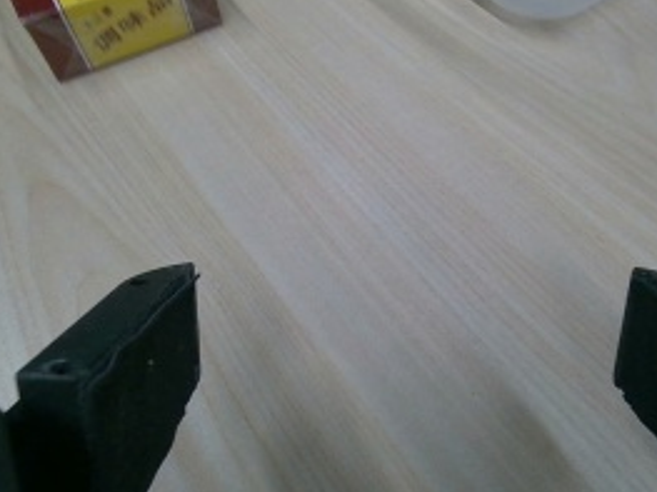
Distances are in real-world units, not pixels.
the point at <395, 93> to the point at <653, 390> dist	0.12m
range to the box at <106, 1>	0.17m
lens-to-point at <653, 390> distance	0.08m
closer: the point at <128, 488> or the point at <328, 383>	the point at <128, 488>
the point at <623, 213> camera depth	0.15m
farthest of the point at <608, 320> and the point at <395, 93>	the point at <395, 93>
